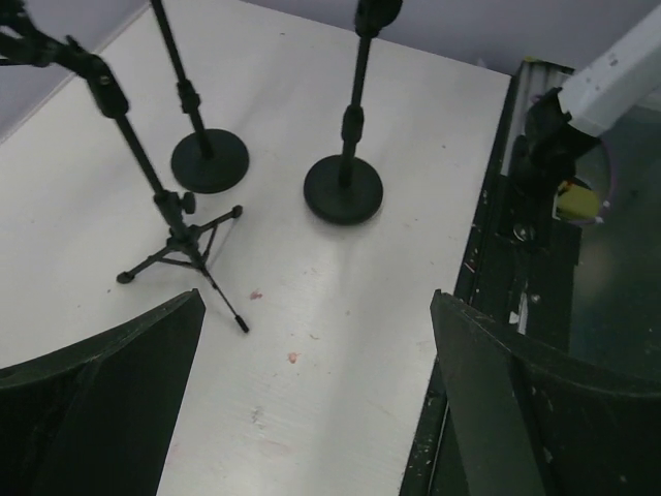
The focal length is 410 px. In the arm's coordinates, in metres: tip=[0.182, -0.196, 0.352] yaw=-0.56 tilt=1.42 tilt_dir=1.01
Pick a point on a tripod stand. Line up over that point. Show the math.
Tripod stand: at (37, 51)
Going straight down, the gripper lands at: (321, 430)
Offset right in the picture ~ -0.147 m
Offset up in the picture ~ 0.137 m
Picture right, in the arm's axes = (cos(yaw), sin(yaw)) = (cos(-0.56), sin(-0.56)) = (0.847, -0.531)
Picture up, in the arm's axes = (-sin(yaw), cos(yaw)) = (0.531, 0.847)
Move = offset right * picture right + offset up * picture up = -0.147 * (0.847, -0.531) + 0.137 * (0.531, 0.847) = (-0.052, 0.194) m
Target = tip + move = (0.182, -0.196) + (-0.052, 0.194) = (0.130, -0.002) m
Length of the move = sqrt((-0.052)**2 + 0.194**2) = 0.201 m
Lined up before moving (within 0.02 m)? 0.201 >= 0.02, so no
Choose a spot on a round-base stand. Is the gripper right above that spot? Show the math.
Round-base stand: at (336, 204)
Going straight down, the gripper lands at: (321, 430)
Offset right in the picture ~ 0.016 m
Offset up in the picture ~ 0.277 m
Picture right, in the arm's axes = (cos(yaw), sin(yaw)) = (cos(-0.56), sin(-0.56)) = (0.847, -0.531)
Picture up, in the arm's axes = (-sin(yaw), cos(yaw)) = (0.531, 0.847)
Move = offset right * picture right + offset up * picture up = 0.016 * (0.847, -0.531) + 0.277 * (0.531, 0.847) = (0.161, 0.226) m
Target = tip + move = (0.182, -0.196) + (0.161, 0.226) = (0.343, 0.030) m
Length of the move = sqrt(0.161**2 + 0.226**2) = 0.277 m
Lined up (within 0.02 m)? 0.277 >= 0.02, so no
